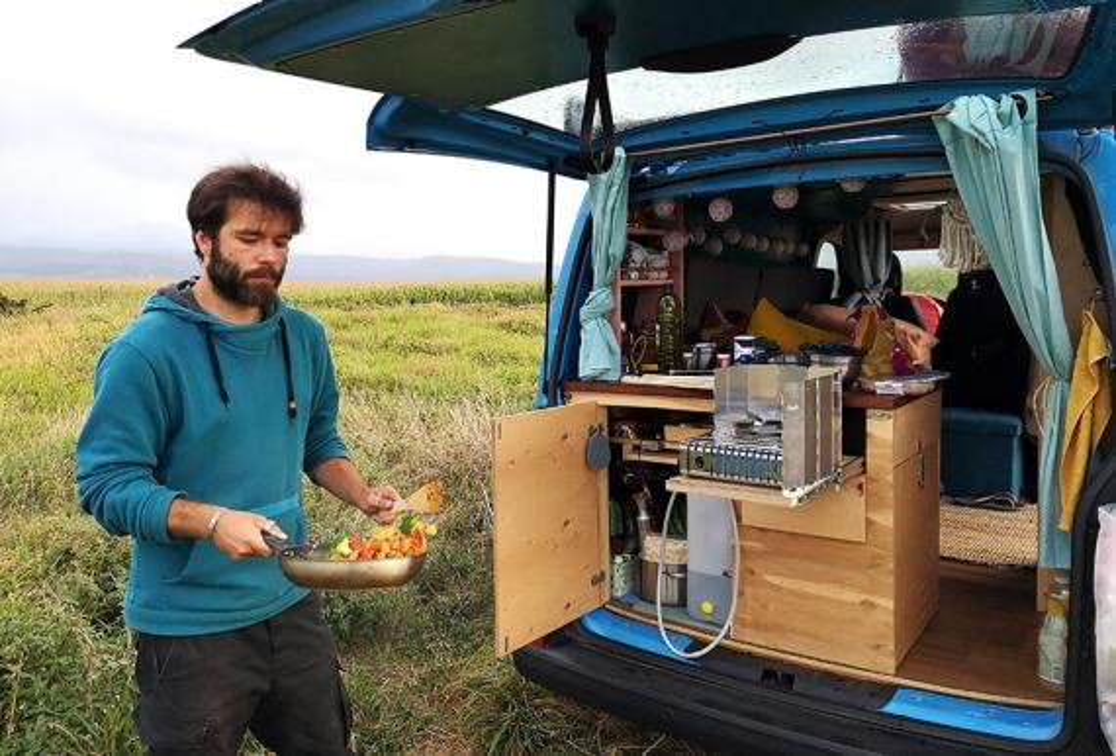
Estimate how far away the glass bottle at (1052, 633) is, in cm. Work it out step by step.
Endpoints: (1055, 591), (1050, 687)
Real size ≈ 27.9 cm
Size in the image = √((1055 − 1050)² + (687 − 591)²) = 96 px
Focal length ≈ 880 px
Depth = focal length × real size / size in the image = 880 × 27.9 / 96 = 255.8 cm
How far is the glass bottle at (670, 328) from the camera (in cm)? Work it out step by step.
Endpoints: (668, 284), (668, 371)
Real size ≈ 37.5 cm
Size in the image = 371 − 284 = 87 px
Depth = focal length × real size / size in the image = 880 × 37.5 / 87 = 379.3 cm
